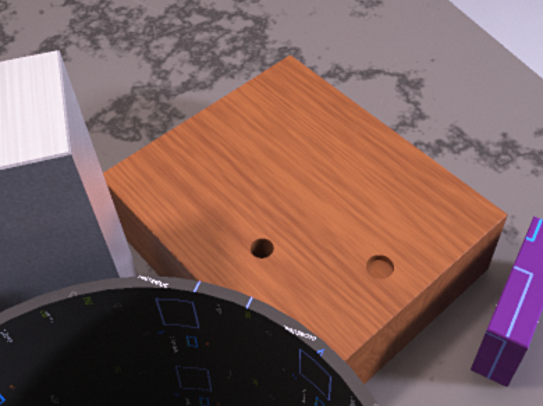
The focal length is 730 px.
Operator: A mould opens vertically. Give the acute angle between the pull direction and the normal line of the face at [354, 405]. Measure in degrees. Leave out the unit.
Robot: 89
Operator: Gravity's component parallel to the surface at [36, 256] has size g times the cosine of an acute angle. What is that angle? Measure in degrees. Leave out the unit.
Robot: 0
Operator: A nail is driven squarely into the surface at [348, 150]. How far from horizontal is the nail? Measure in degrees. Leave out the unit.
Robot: 90
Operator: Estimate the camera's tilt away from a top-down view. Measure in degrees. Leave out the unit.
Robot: 36
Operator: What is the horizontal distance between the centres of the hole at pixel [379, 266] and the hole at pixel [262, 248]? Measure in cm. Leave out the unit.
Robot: 6
